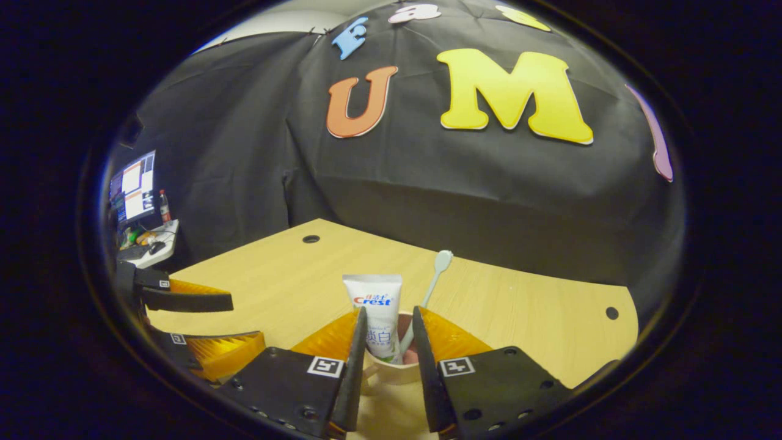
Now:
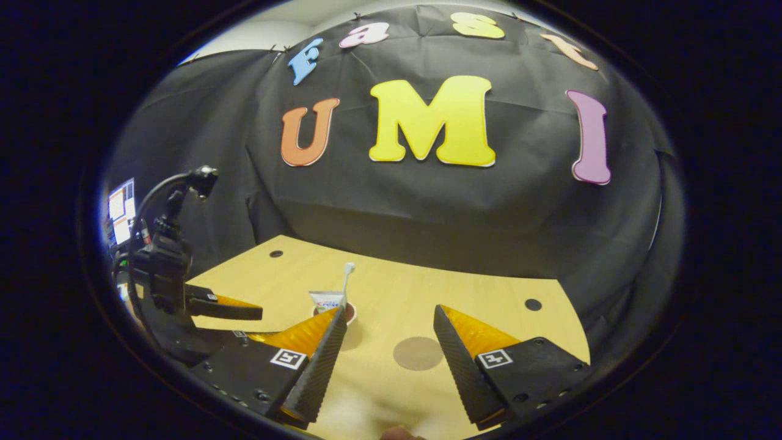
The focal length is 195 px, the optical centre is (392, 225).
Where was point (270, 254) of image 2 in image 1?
[303, 239]
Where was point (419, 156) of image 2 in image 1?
[507, 125]
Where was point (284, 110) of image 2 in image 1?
[331, 83]
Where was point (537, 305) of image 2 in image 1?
[615, 314]
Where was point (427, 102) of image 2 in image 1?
[508, 70]
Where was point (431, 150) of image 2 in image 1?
[521, 119]
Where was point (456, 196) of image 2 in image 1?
[553, 177]
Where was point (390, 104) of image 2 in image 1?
[463, 69]
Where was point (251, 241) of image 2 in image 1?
[284, 224]
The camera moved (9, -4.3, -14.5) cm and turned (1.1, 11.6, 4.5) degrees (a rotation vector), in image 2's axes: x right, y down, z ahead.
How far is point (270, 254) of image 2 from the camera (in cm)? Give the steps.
Match in image 1: (303, 239)
Lens distortion: too large to triangulate
Depth ≈ 65.7 cm
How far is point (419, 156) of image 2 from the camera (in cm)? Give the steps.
Match in image 1: (507, 125)
Lens distortion: too large to triangulate
Depth ≈ 52.5 cm
